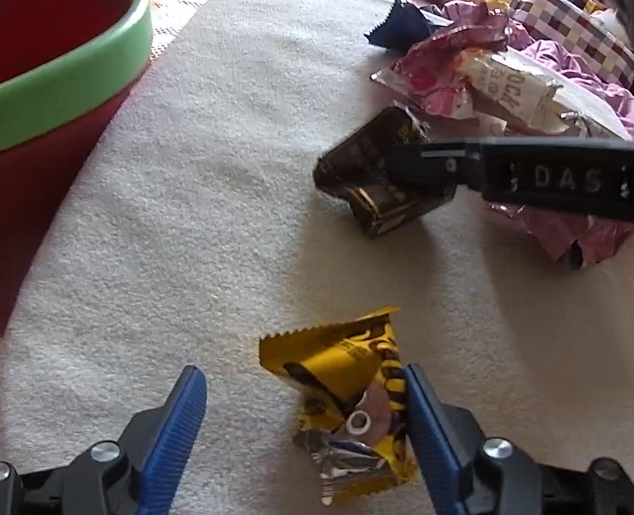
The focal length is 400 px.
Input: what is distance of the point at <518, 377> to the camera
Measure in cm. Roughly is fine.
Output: 16cm
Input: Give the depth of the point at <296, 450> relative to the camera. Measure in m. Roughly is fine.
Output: 0.13m
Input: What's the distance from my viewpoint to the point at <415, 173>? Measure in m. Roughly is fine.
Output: 0.16m
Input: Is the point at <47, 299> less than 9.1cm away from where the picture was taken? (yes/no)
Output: no
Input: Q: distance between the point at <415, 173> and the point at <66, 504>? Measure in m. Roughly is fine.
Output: 0.17m
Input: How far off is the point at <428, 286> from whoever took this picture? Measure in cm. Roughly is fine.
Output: 18cm
